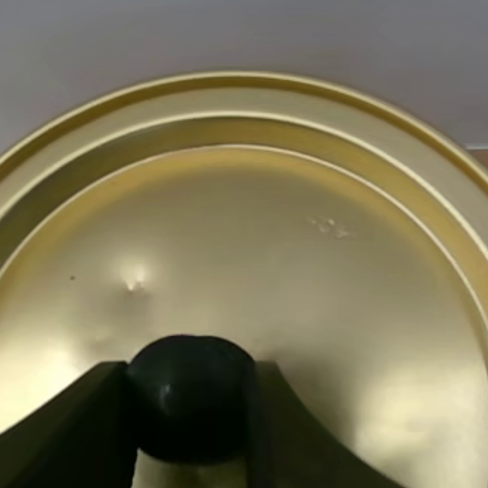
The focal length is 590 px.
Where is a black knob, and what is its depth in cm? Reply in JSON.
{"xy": [190, 398], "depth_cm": 11.6}
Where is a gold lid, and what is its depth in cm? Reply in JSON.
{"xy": [362, 268], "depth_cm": 15.8}
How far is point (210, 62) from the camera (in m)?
0.197
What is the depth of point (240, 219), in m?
0.168
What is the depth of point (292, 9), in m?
0.171
